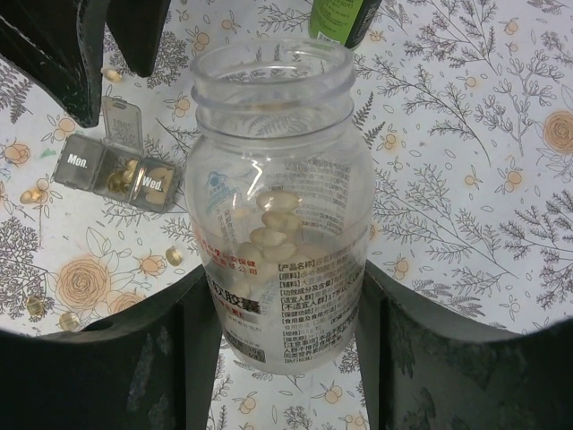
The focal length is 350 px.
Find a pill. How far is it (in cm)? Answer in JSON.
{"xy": [277, 201], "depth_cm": 8.2}
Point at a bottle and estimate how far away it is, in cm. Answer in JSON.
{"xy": [338, 21], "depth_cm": 26.0}
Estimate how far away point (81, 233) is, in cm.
27.7
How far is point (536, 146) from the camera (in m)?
0.314
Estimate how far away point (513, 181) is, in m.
0.309
